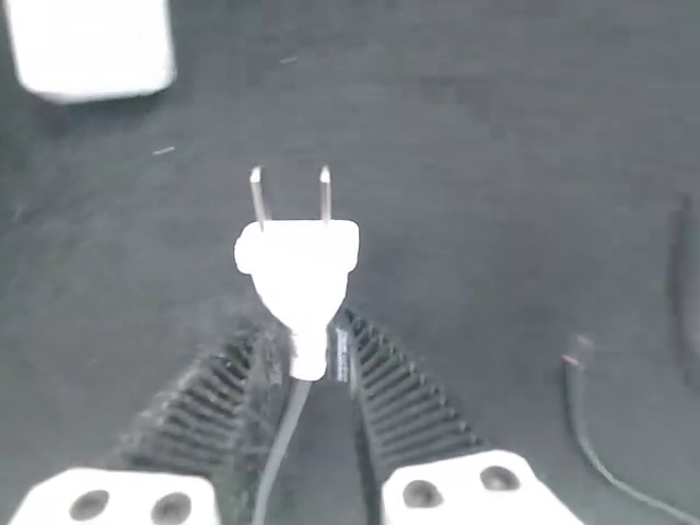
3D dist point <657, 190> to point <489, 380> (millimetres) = 94
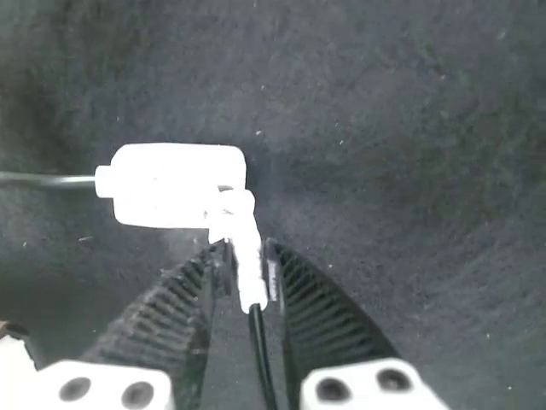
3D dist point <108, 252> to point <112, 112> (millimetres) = 67
